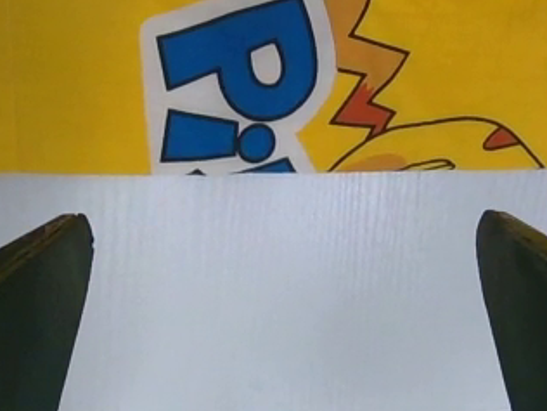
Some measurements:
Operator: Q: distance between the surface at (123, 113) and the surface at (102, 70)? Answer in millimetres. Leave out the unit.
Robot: 20
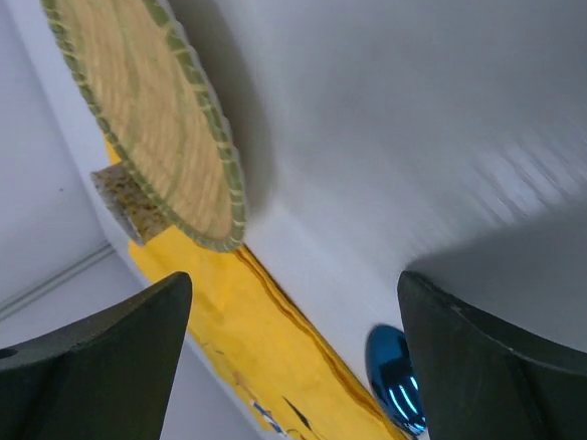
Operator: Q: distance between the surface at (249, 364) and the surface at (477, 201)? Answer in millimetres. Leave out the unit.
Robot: 394
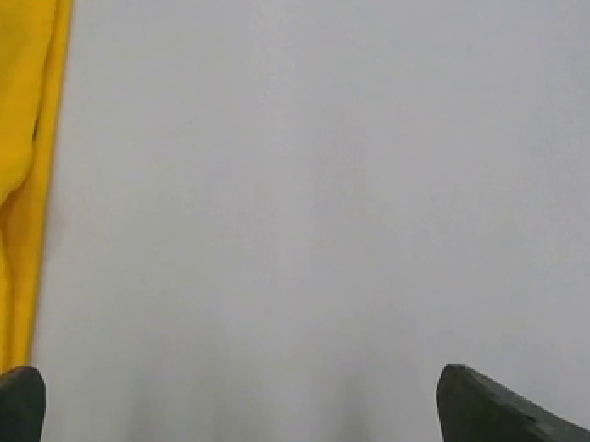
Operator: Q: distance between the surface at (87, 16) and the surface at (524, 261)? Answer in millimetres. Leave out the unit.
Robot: 208
